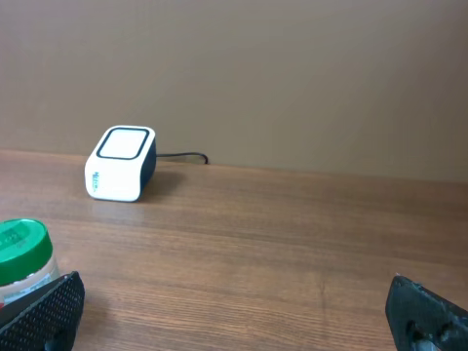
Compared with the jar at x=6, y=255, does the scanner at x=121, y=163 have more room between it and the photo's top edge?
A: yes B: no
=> B
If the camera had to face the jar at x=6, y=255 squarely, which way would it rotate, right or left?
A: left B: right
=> A
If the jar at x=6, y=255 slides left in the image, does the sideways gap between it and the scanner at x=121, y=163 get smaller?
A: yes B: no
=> B
